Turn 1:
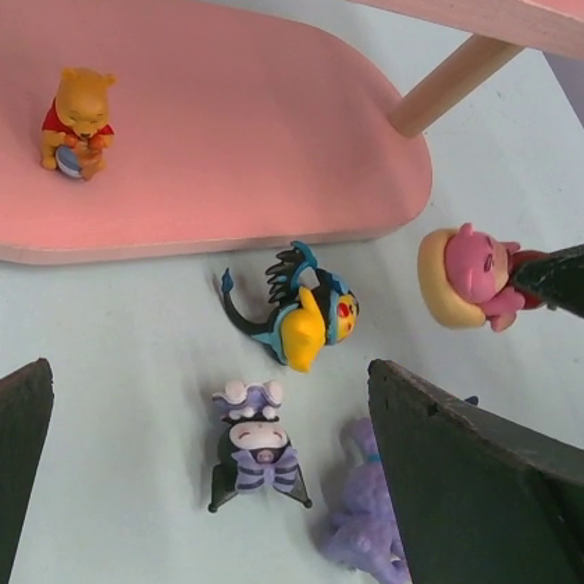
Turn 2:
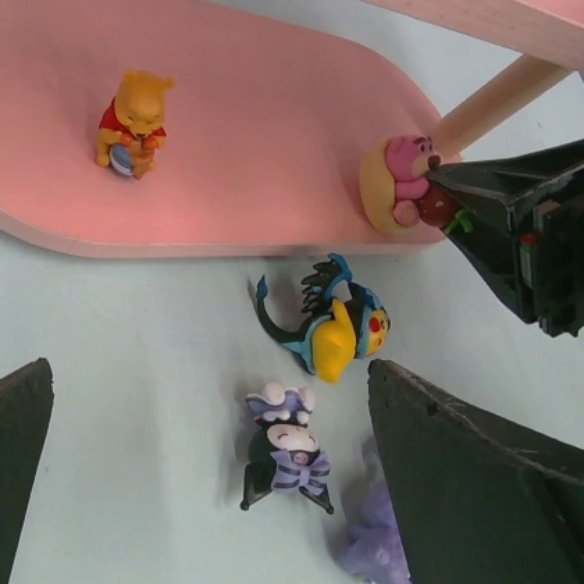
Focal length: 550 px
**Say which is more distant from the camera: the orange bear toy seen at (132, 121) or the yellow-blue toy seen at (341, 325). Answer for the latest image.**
the yellow-blue toy

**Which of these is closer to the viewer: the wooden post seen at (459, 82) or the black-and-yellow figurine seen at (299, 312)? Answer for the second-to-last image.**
the black-and-yellow figurine

